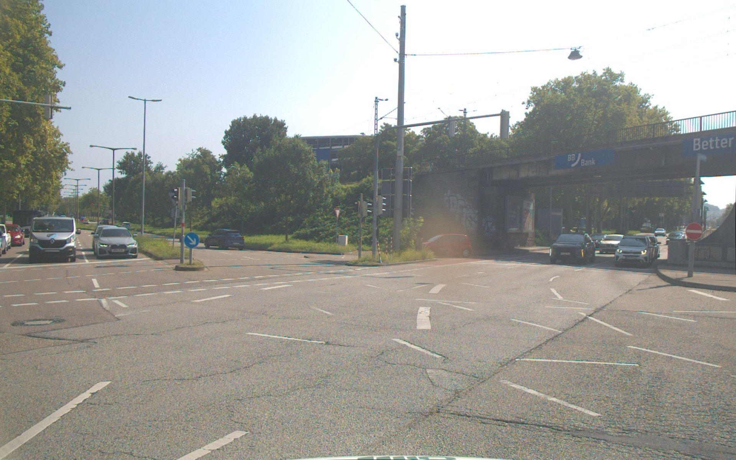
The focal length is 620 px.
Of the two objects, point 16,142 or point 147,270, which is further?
point 16,142

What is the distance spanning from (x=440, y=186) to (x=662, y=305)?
132 ft

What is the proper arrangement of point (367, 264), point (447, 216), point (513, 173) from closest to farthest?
point (367, 264) < point (513, 173) < point (447, 216)

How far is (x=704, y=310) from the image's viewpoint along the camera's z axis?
13.9 m

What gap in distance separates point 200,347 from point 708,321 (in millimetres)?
9454

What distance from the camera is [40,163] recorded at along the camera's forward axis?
5508cm

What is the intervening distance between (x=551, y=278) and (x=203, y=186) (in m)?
60.3

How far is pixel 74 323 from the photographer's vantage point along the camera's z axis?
11.2 meters

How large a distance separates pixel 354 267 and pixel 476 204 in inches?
925

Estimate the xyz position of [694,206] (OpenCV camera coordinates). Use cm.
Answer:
(3326, -192, 6436)

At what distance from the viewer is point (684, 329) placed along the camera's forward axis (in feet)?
35.4

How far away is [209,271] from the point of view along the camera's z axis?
23607 millimetres

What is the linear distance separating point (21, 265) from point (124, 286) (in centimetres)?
1150

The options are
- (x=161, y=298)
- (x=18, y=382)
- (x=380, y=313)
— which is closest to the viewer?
(x=18, y=382)

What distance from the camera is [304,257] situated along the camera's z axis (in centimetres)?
3598

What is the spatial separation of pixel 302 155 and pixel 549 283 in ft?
103

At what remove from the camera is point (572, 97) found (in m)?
69.0

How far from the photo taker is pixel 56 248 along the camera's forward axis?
89.1ft

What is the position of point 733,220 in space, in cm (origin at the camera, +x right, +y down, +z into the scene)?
(1755, -27, 3026)

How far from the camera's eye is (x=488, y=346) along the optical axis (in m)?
9.00

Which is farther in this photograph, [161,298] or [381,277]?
[381,277]

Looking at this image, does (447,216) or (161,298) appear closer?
(161,298)

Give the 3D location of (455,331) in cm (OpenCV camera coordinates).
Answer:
(136, 168, 1031)
